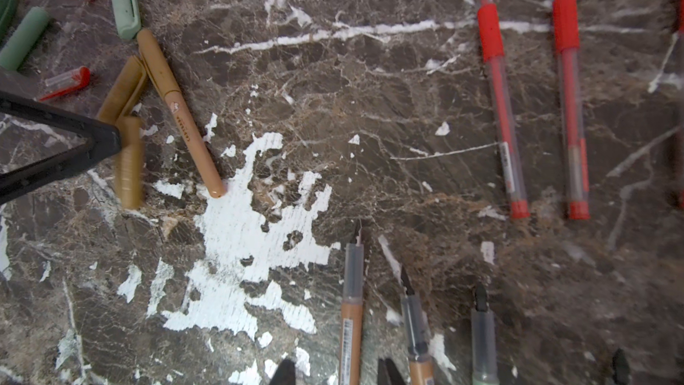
Q: What's the spacing between the jaw tips and the tan pen located at x=156, y=65?
A: about 218 mm
Q: What move in the plane at right angles to the fingers makes the tool tip face the sage-green pen located at x=485, y=368 head-on?
A: right: 75 mm and down: 49 mm
Q: right of the claw: the tan-brown pen located at x=354, y=251?
A: yes
Q: Checking: how far is the tan-brown pen located at x=354, y=251 from my camera right now?
A: about 163 mm
